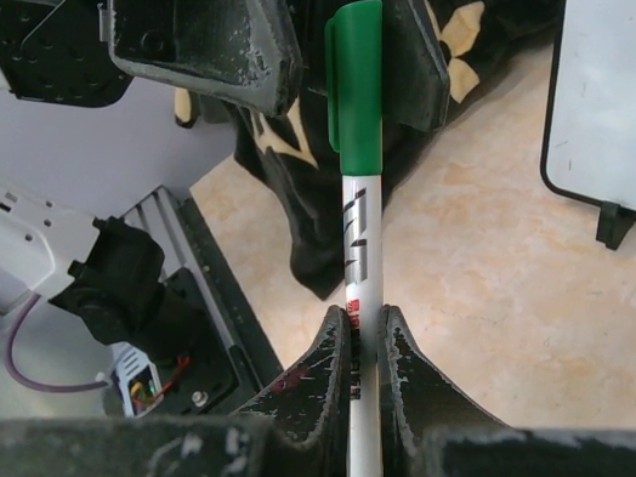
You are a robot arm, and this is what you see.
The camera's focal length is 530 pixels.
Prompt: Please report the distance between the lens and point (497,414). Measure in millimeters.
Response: ~350 millimeters

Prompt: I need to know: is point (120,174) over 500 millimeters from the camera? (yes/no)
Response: Yes

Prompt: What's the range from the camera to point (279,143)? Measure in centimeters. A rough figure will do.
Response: ~50 centimeters

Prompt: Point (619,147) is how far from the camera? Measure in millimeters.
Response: ~352 millimeters

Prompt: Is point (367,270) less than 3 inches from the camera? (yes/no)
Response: No

